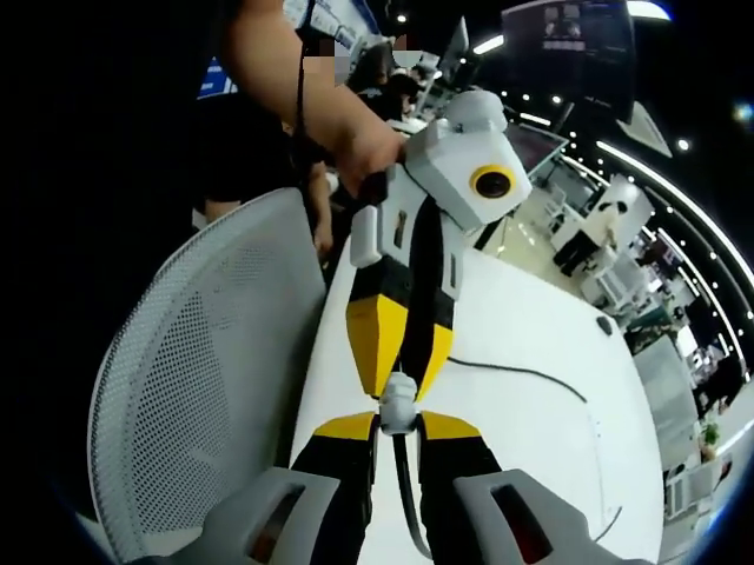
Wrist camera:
[request] Estimate the gland's real width, not how big it looks in the image.
[reply] ~1.7 centimeters
[request] How far away does the gland sit from the point where this was shot?
[reply] ~11.1 centimeters
